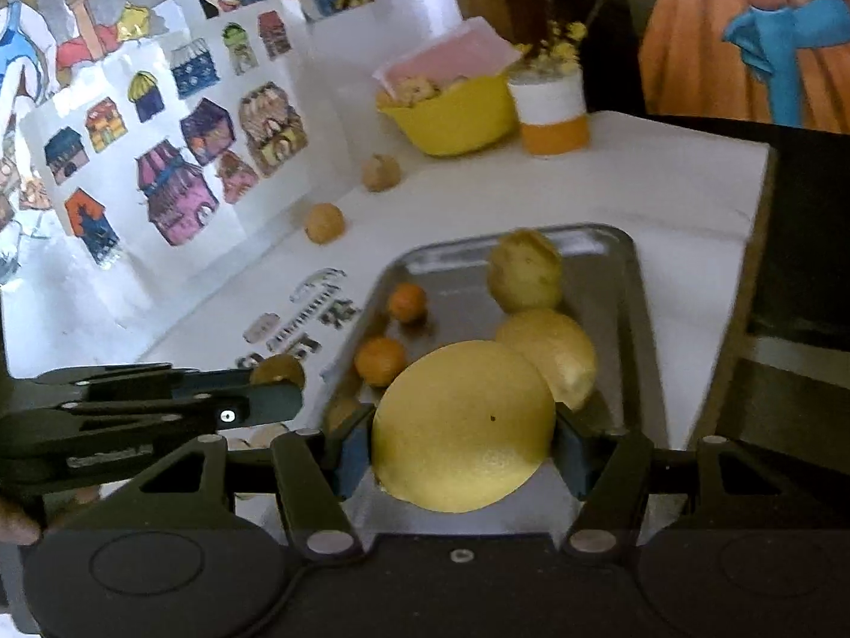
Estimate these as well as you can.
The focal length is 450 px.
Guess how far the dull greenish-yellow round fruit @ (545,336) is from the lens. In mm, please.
214 mm
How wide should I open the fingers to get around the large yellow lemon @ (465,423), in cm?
5.3 cm
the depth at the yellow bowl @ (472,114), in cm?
48.7 cm
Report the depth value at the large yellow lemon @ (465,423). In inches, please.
4.4 in
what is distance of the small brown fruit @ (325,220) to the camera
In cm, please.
47.0 cm
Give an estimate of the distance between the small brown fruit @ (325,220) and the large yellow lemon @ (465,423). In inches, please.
16.0 in
